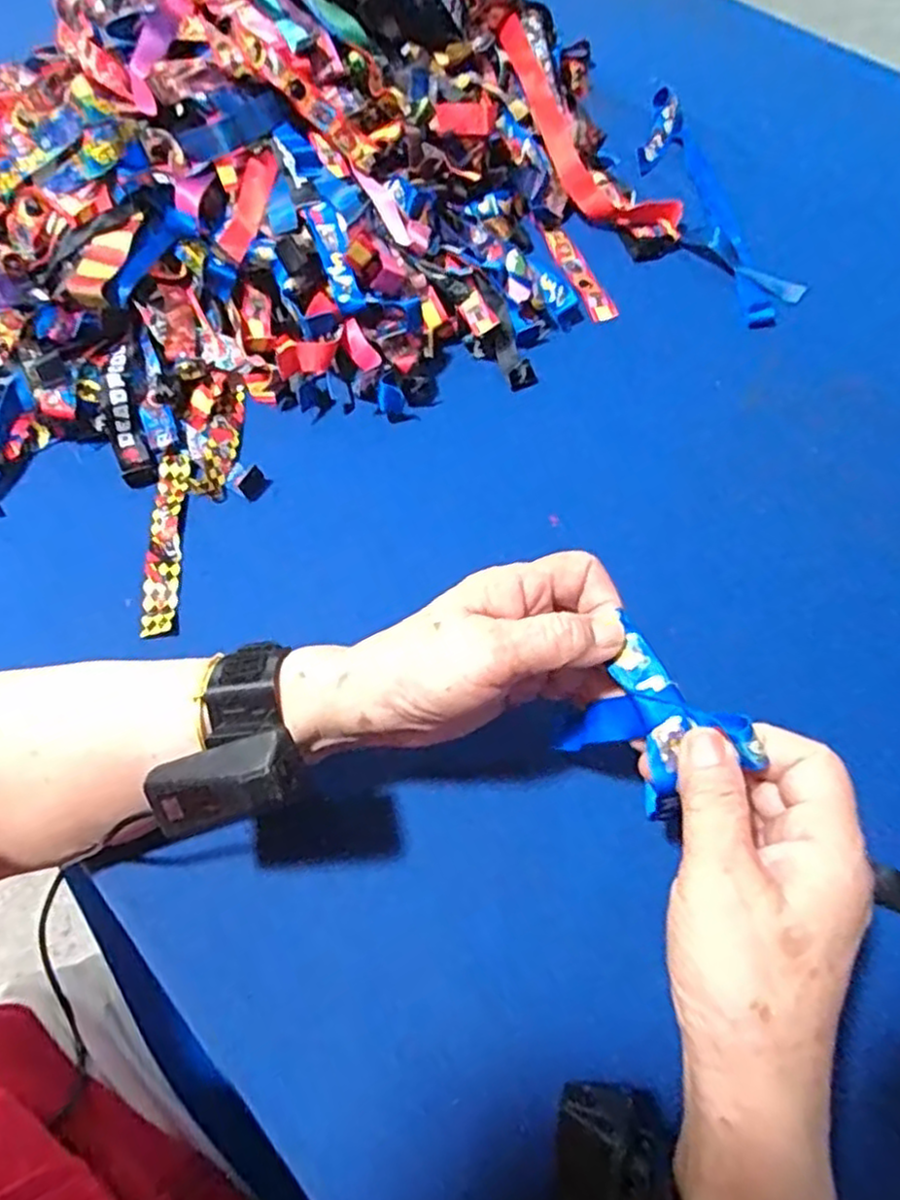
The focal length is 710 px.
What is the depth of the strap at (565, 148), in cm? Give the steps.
Endpoints: (498, 28), (679, 238)
Real size ≈ 23.9 cm
Apparent size = √((679 − 498)² + (238 − 28)²) = 277 px
Depth = focal length × real size ÷ apparent size = 710 × 23.9 ÷ 277 = 61.3 cm
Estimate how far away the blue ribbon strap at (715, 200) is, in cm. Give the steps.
Endpoints: (654, 93), (796, 305)
Real size ≈ 21.8 cm
Apparent size = √((796 − 654)² + (305 − 93)²) = 255 px
Depth = focal length × real size ÷ apparent size = 710 × 21.8 ÷ 255 = 60.7 cm
